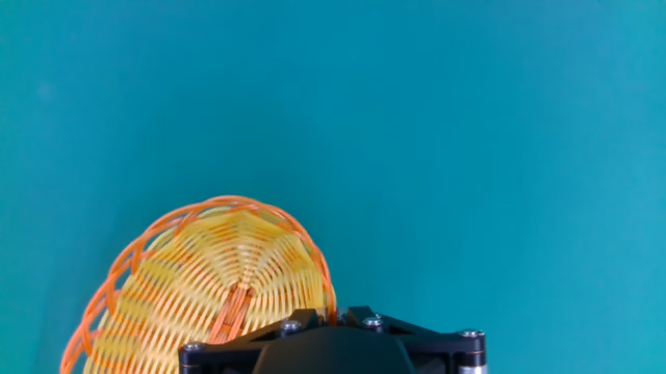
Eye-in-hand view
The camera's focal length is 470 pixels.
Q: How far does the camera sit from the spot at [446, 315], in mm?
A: 314
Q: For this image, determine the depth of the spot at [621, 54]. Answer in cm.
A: 31.7
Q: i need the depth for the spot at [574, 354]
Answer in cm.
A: 31.5
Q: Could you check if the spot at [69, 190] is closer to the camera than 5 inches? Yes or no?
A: No
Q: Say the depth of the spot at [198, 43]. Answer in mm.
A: 314
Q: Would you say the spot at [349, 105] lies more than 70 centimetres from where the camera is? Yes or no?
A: No
